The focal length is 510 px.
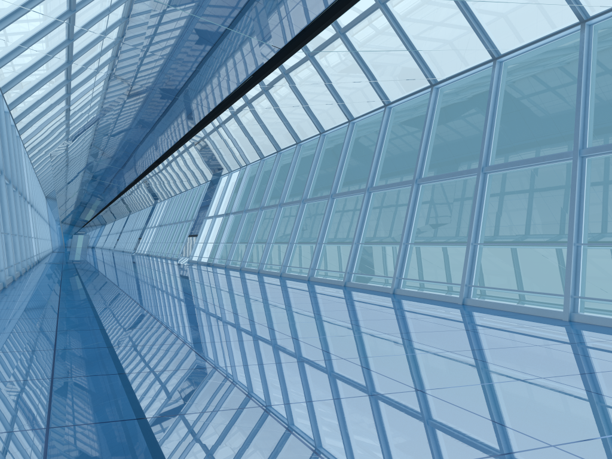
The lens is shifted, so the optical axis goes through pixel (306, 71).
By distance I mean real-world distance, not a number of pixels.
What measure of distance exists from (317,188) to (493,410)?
35086 millimetres

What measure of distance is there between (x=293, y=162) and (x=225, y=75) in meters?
10.2

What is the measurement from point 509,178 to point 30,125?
43.8 m

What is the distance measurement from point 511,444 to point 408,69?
25.7 ft

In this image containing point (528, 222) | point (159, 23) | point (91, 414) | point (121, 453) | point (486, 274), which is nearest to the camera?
point (121, 453)

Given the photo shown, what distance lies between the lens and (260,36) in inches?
284

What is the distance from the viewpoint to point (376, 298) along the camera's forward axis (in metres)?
8.82

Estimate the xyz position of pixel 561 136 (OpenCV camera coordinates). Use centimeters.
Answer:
(2638, 668, 5224)

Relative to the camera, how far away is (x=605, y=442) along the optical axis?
2.27 m

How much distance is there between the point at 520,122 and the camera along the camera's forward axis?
51.6 meters

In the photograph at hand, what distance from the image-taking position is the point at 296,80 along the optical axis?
928 centimetres

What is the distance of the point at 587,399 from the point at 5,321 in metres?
5.31

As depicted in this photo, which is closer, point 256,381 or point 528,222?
point 256,381

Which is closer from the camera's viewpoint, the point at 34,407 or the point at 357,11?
the point at 34,407

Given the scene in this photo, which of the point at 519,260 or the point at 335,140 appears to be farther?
the point at 519,260

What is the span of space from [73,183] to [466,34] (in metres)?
27.8

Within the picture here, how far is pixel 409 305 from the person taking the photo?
787cm

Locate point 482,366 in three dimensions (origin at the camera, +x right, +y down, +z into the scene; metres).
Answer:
(1.30, 2.17, 3.72)

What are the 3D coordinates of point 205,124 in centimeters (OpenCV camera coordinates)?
(-247, 129, 1248)

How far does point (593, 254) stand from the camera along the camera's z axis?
48805 millimetres

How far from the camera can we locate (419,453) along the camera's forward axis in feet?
6.86

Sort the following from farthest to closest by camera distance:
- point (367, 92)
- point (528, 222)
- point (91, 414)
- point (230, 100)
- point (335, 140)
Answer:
1. point (528, 222)
2. point (335, 140)
3. point (367, 92)
4. point (230, 100)
5. point (91, 414)

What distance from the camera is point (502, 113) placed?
168 ft
